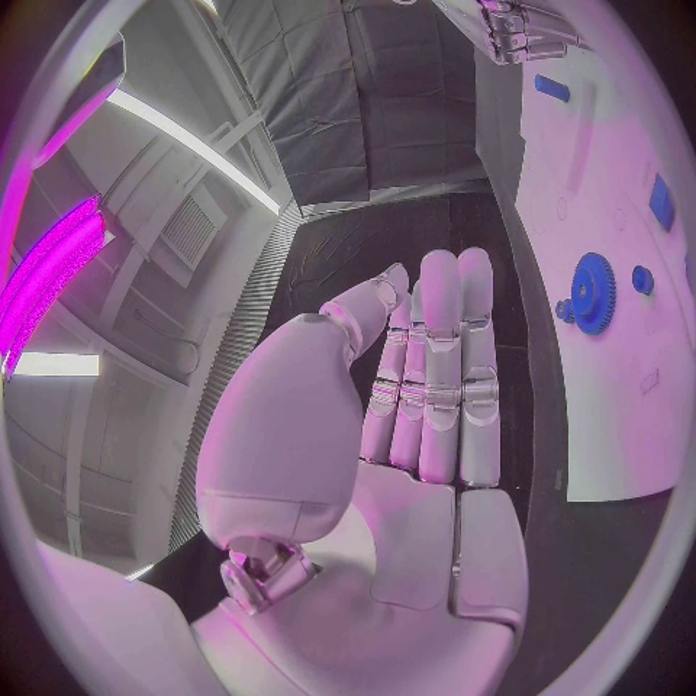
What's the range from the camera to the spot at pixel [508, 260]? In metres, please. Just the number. 0.635
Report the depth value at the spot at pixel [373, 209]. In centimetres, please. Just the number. 101.7
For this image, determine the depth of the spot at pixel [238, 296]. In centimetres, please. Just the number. 118.8
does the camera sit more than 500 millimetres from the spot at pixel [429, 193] yes
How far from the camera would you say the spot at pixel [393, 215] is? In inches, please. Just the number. 37.2
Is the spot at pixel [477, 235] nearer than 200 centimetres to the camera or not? yes
